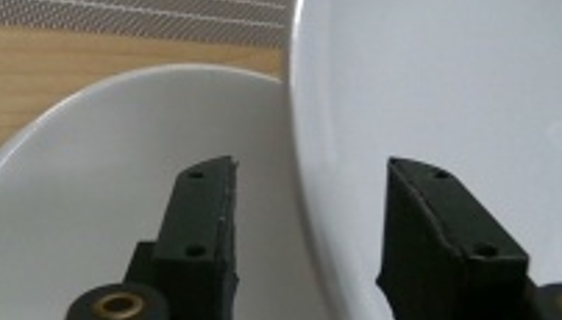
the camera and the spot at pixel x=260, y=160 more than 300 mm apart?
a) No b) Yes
a
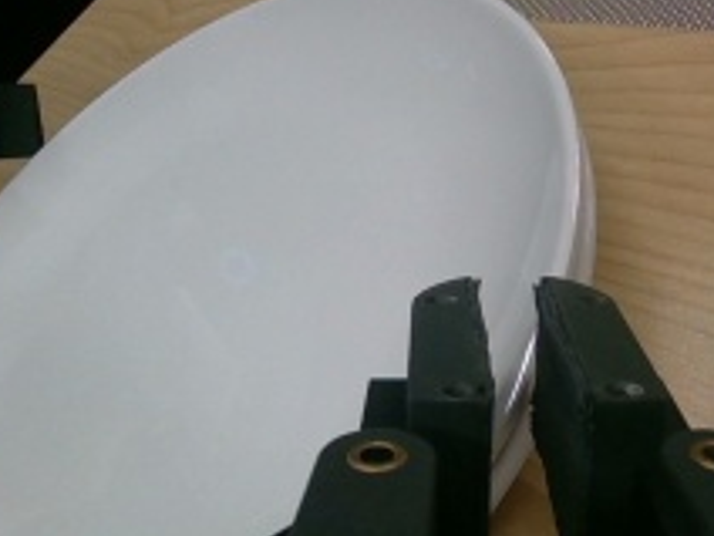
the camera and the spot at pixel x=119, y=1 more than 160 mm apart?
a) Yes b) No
a
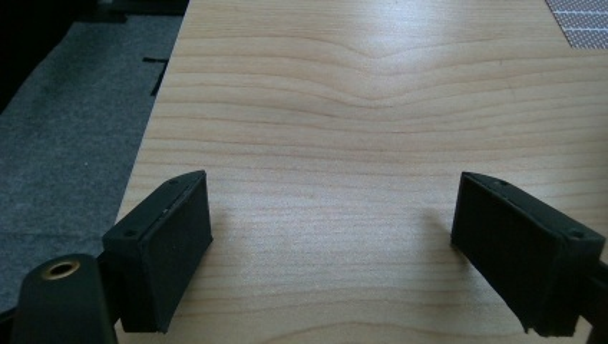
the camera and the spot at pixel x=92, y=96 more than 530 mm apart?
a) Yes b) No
a
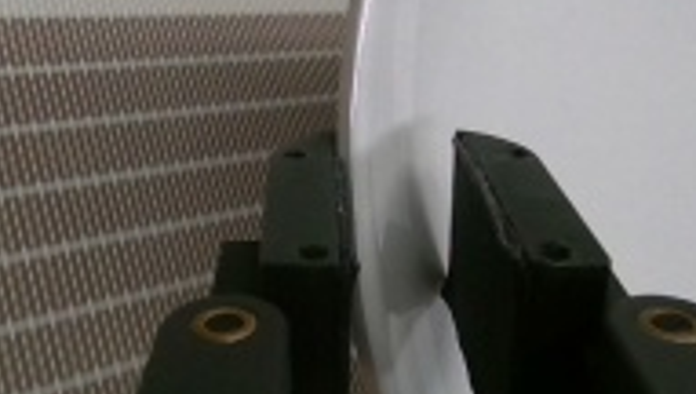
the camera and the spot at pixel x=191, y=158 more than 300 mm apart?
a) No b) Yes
a
